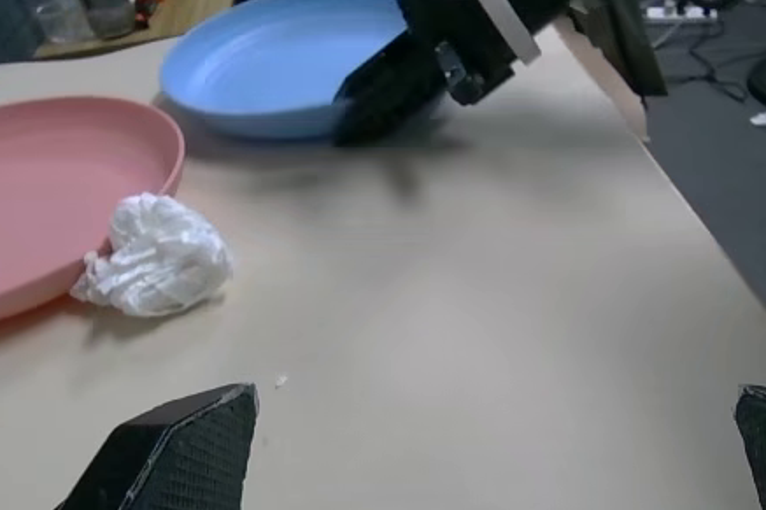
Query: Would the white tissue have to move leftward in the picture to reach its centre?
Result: No.
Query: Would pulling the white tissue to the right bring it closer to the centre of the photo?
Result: Yes.
